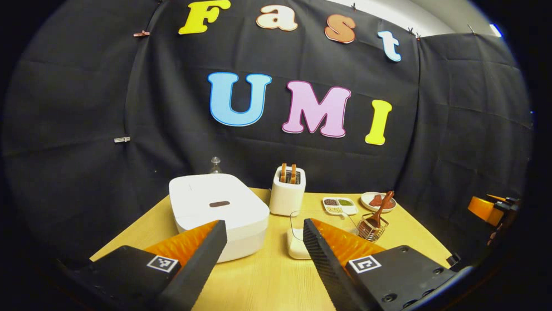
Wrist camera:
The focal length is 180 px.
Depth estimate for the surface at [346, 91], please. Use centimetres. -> 84.3
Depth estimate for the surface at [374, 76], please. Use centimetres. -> 82.3
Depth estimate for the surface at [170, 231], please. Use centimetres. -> 46.5
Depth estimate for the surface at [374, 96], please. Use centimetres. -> 84.7
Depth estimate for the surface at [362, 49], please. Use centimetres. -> 77.7
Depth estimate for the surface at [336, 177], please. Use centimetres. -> 95.4
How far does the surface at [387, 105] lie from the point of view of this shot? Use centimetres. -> 84.3
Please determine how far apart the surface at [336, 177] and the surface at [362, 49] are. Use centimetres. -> 86.5
